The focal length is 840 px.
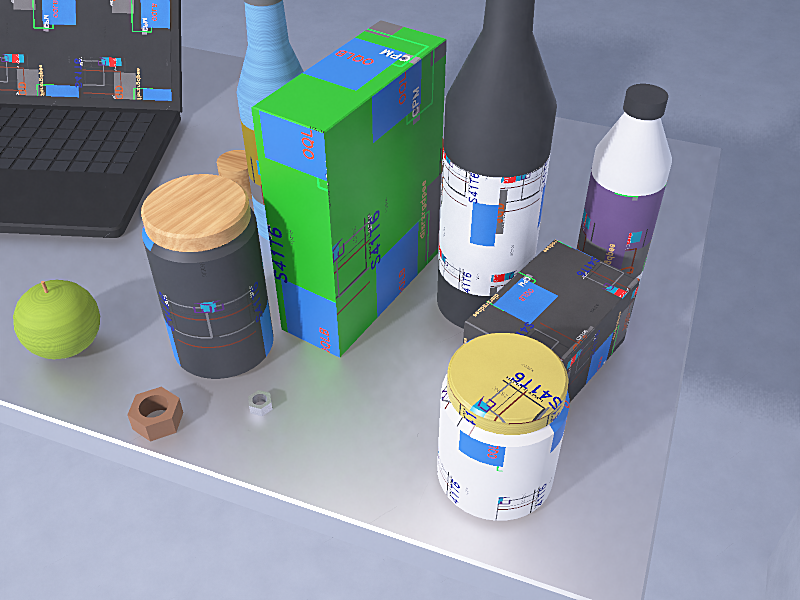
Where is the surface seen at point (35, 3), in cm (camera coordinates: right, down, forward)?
(-38.6, -31.4, 88.4)

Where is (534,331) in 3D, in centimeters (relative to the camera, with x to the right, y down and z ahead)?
(9.3, 2.2, 57.8)

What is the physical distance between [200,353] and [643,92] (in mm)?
374

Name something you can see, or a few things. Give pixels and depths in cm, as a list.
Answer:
- bottle (627,183): 62.6 cm

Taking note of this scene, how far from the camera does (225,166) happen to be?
2.563 feet

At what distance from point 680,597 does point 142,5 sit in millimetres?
1082

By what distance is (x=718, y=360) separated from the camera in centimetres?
159.0

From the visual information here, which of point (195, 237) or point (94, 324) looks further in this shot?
point (94, 324)

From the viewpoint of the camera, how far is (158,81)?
89.2cm

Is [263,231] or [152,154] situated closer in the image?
[263,231]

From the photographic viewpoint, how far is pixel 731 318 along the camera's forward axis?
1.674 m

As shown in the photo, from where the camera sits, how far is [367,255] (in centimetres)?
62.4

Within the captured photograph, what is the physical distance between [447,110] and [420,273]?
19.0cm

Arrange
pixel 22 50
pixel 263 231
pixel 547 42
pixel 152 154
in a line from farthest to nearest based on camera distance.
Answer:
pixel 547 42 > pixel 22 50 > pixel 152 154 > pixel 263 231

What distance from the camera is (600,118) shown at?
222.8 centimetres

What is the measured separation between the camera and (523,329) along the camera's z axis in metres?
0.579

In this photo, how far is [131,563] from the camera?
50.47 inches

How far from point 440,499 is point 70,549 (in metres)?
0.952
